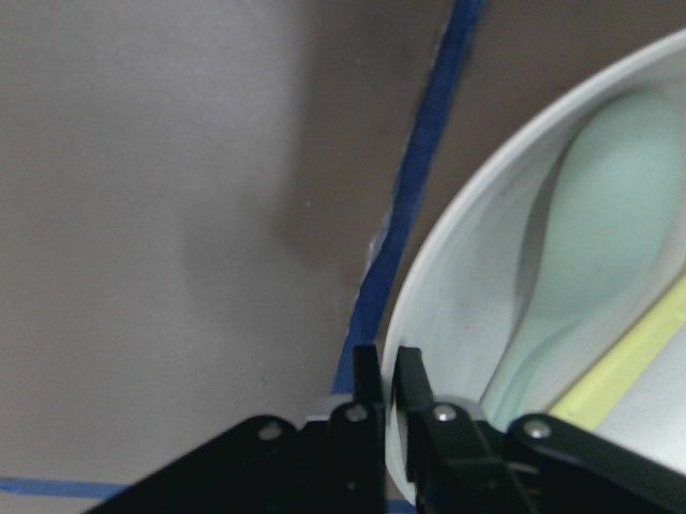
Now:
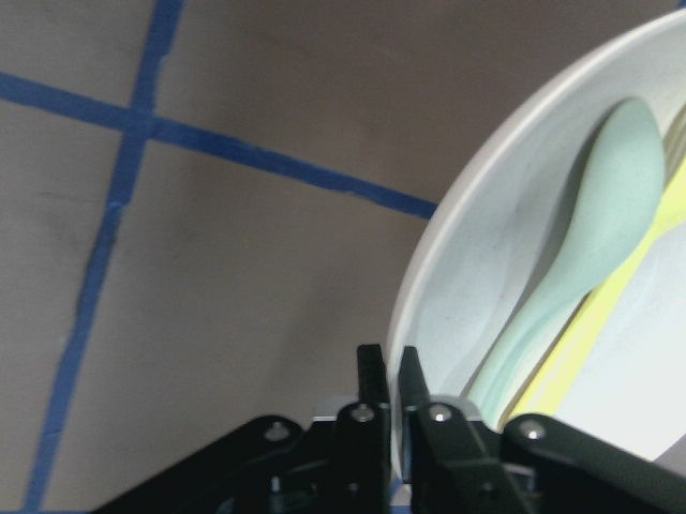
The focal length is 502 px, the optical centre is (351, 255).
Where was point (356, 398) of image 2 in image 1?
on the gripper
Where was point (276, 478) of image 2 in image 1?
on the gripper
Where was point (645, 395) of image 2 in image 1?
out of view
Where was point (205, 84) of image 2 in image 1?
out of view
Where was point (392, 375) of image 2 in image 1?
moved
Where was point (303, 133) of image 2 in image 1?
out of view
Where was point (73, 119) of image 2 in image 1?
out of view
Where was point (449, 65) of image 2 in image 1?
out of view
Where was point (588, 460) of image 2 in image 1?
on the gripper
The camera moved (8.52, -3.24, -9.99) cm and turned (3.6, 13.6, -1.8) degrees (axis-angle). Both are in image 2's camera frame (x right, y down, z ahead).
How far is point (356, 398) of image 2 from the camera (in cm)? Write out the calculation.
In image 1: it moves with the camera, so can't triangulate
Depth by eye ~ 12.0 cm
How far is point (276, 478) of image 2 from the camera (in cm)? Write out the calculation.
In image 1: it moves with the camera, so can't triangulate
Depth by eye ~ 10.3 cm
